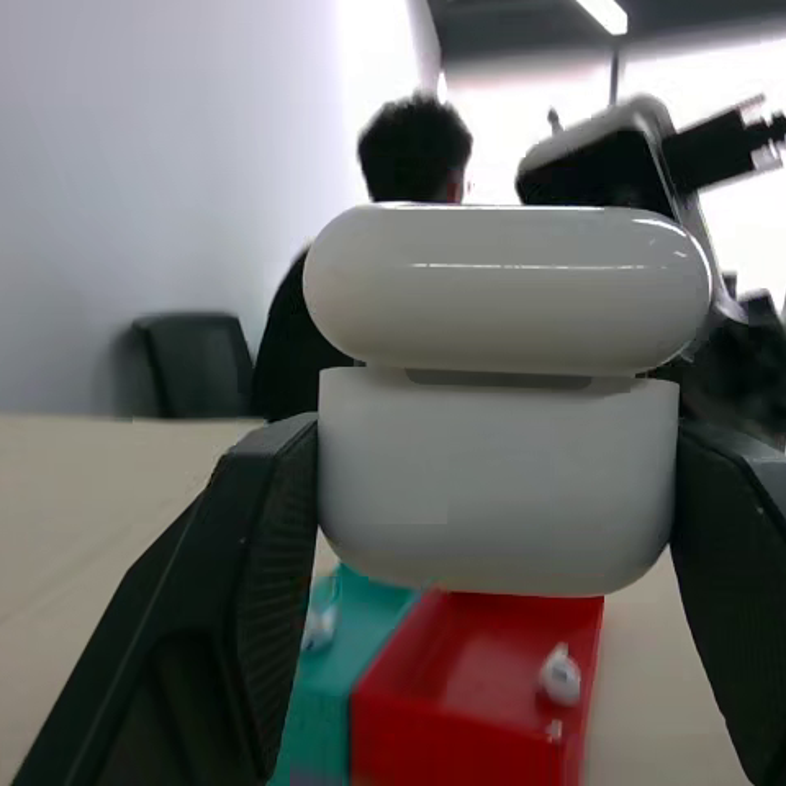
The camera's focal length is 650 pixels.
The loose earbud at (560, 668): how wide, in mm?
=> 17mm wide.
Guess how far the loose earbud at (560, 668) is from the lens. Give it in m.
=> Roughly 0.271m from the viewpoint.
